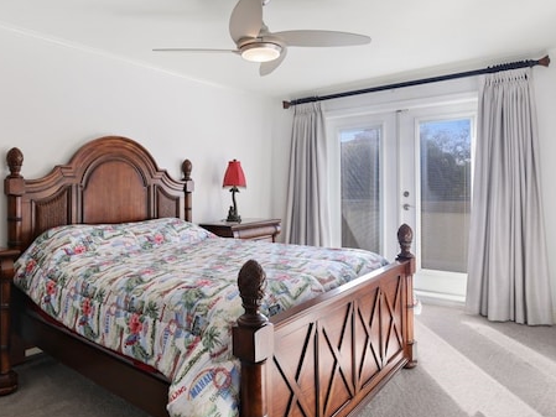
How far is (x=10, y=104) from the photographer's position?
2831 millimetres

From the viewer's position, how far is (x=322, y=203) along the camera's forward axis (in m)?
4.91

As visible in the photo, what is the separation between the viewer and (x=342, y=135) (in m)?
5.01

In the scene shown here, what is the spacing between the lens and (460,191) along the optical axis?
4.23 m

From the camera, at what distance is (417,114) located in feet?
14.5

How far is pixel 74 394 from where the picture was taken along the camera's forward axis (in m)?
2.45

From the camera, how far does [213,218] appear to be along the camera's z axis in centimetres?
457

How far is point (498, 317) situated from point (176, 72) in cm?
383

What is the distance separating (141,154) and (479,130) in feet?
10.5

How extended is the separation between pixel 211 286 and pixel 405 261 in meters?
1.55

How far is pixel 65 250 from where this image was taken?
261cm

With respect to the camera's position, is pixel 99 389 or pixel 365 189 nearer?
pixel 99 389

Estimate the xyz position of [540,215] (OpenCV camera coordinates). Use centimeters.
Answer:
(229, 6, 361)

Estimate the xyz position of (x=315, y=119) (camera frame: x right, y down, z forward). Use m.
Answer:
(0.45, -1.10, 4.91)

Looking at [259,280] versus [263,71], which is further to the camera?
[263,71]

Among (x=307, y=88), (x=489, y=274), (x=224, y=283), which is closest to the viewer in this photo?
(x=224, y=283)

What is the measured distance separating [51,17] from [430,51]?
3058 millimetres

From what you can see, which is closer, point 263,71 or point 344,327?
point 344,327

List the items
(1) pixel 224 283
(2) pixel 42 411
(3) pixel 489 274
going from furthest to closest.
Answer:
(3) pixel 489 274, (2) pixel 42 411, (1) pixel 224 283

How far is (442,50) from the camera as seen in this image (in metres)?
3.53

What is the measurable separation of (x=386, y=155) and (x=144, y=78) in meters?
2.76

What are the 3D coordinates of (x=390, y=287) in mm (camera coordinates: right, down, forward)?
(717, 503, 2614)

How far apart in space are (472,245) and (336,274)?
7.20 ft
